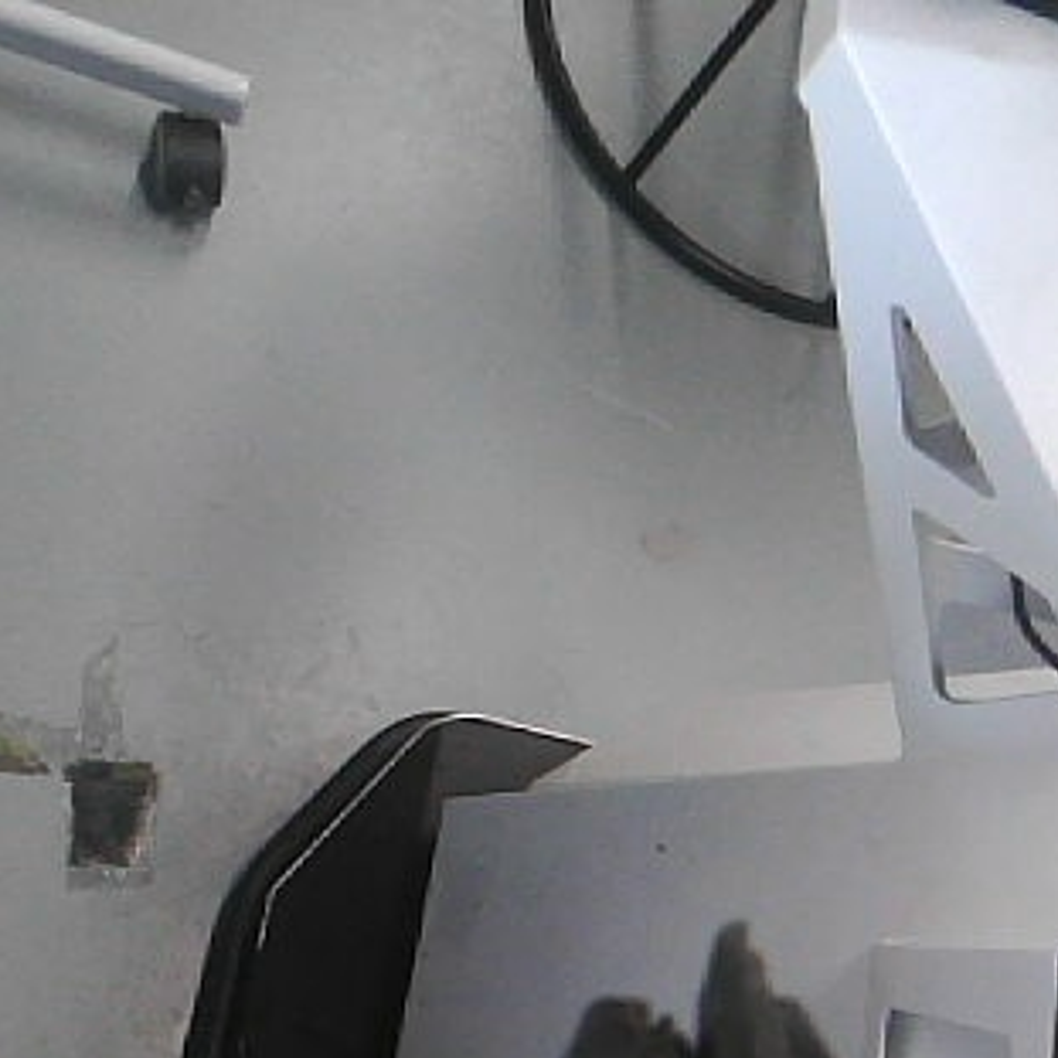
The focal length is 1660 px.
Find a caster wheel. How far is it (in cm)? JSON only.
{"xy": [182, 168], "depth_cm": 105.8}
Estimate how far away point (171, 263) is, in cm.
108.2
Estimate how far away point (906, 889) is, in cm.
55.8
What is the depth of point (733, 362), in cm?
122.6
